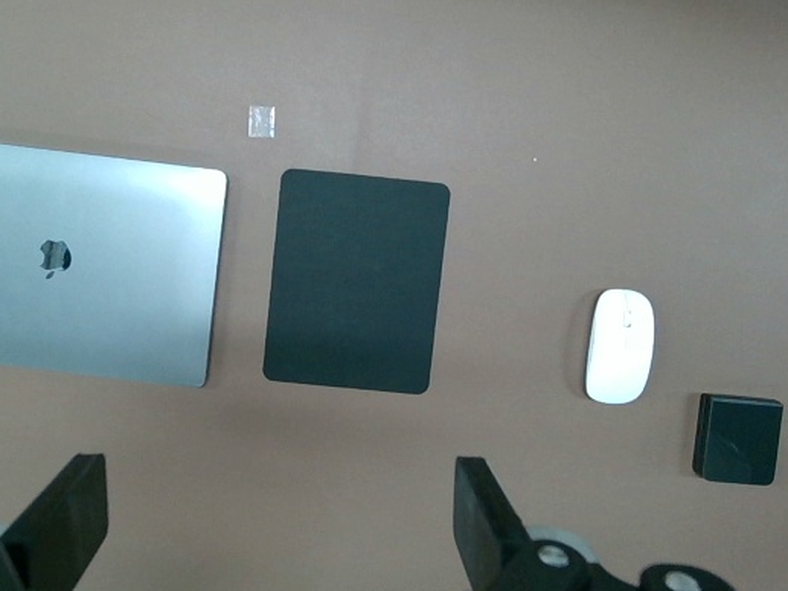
Question: Would moving the silver laptop leftward in the camera view bring it horizontally closer to the white mouse?
Answer: no

Question: Centered and lined up on top of the white mouse, would the silver laptop extend past both ends of it?
Answer: yes

Question: Which side of the silver laptop, left or right from the camera's view, can a gripper come in from sideways with no risk of bumping the white mouse?
Answer: left

Question: Claim one says the white mouse is the smaller object; claim two says the silver laptop is the smaller object. Which is wrong, claim two or claim one?
Answer: claim two

